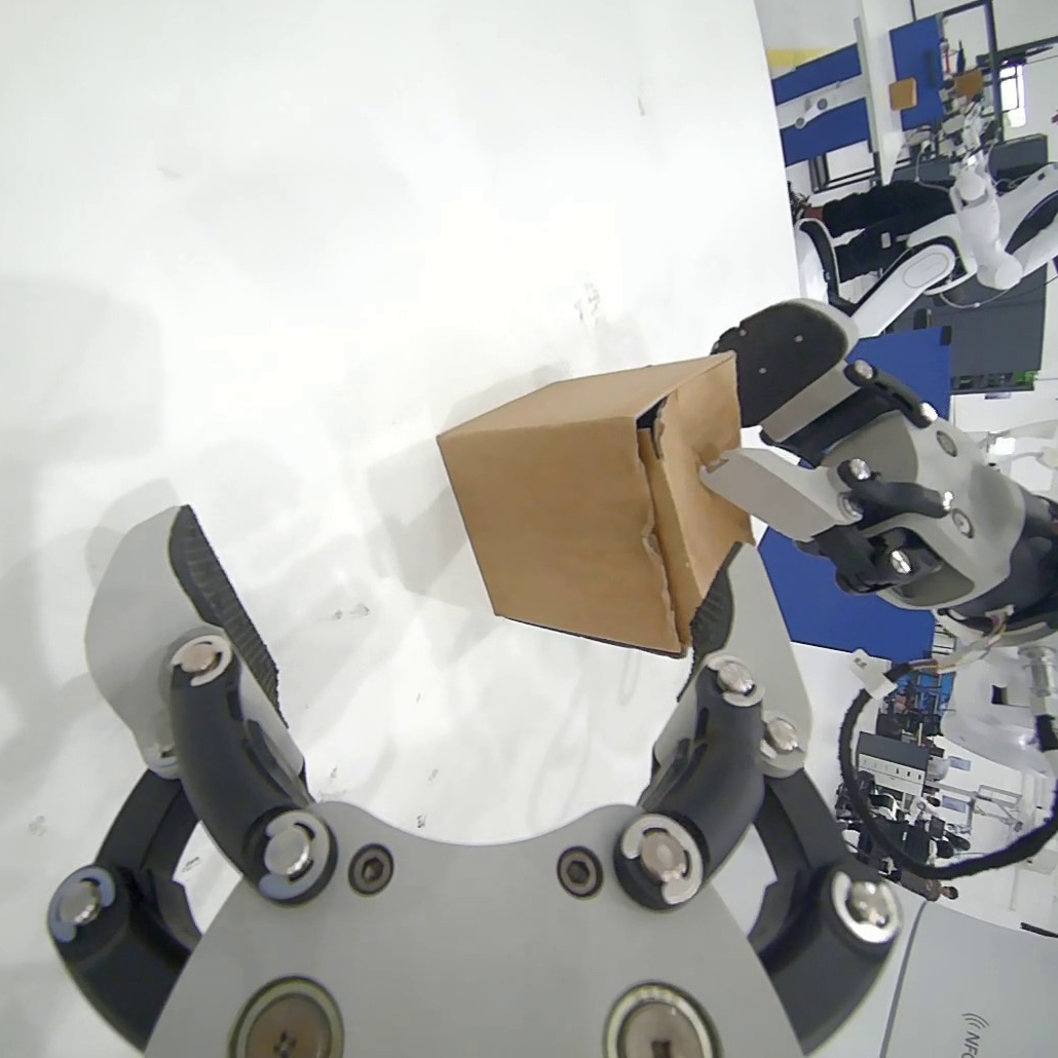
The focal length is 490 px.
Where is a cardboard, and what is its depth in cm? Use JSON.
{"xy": [594, 525], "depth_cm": 15.3}
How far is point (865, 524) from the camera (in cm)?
17.3
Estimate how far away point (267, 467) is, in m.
0.140
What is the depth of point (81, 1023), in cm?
11.2
